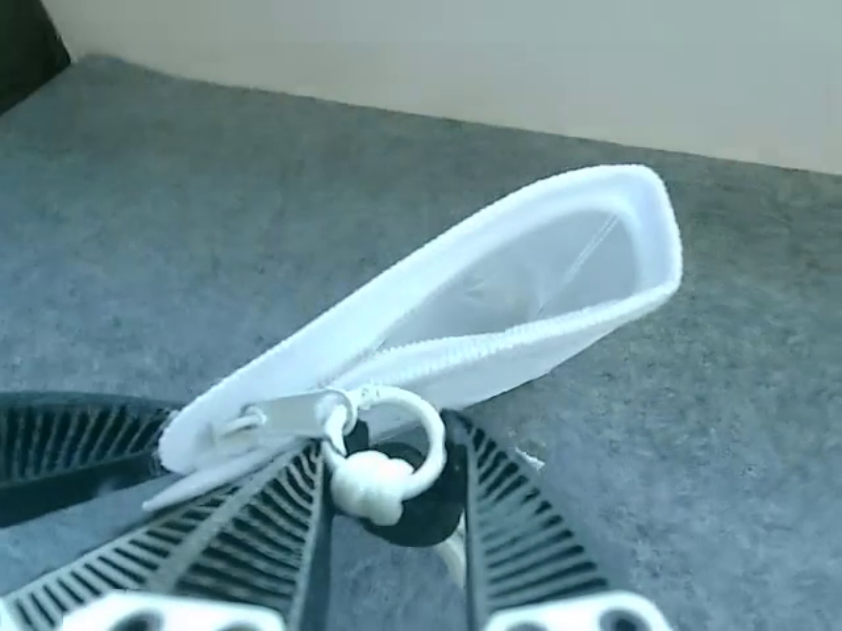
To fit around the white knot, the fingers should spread 1.3 cm.
